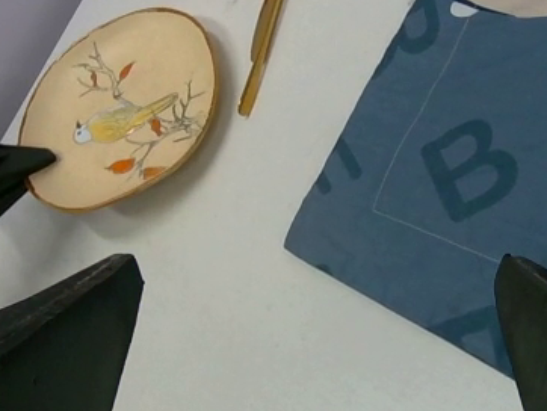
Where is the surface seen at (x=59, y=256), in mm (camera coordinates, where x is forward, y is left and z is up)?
(562, 195, -46)

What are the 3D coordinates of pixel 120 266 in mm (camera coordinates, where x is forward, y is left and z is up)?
(139, 35, -14)

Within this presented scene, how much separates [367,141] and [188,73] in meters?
0.196

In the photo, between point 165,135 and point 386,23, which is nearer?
point 386,23

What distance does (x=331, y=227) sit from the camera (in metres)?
0.375

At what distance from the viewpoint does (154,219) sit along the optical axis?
491mm

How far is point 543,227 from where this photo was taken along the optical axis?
0.954 feet

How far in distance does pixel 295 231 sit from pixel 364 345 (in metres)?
0.092

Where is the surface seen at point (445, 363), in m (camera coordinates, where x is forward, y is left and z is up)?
(0.303, -0.088, -0.081)

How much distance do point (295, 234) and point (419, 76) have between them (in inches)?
5.10

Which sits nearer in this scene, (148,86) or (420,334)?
(420,334)

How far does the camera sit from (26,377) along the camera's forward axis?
0.097m

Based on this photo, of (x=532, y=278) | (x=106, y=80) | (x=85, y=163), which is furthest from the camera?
(x=106, y=80)

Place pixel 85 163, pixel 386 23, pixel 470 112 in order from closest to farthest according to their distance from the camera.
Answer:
1. pixel 470 112
2. pixel 386 23
3. pixel 85 163

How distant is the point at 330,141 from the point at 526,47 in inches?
5.40

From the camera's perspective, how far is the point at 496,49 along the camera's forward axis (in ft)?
1.120

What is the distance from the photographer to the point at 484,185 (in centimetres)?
31.9

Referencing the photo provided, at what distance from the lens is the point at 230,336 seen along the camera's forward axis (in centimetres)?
40.0

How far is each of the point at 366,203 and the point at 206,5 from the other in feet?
0.949

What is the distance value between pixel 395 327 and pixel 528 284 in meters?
0.211

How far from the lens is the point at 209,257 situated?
0.436 m

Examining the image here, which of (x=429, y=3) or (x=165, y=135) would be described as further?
(x=165, y=135)

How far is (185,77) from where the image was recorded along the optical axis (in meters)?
0.506
